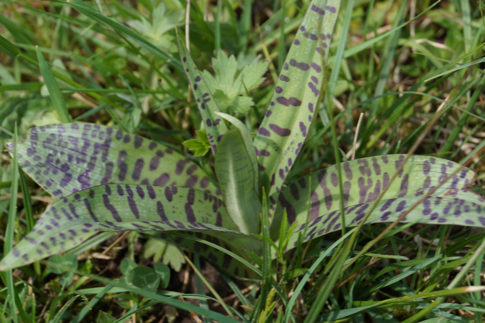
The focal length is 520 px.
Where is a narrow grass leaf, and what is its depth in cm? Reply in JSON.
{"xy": [53, 88], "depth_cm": 22.0}
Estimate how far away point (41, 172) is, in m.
0.196
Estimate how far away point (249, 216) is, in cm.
20.0
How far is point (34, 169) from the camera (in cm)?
19.5
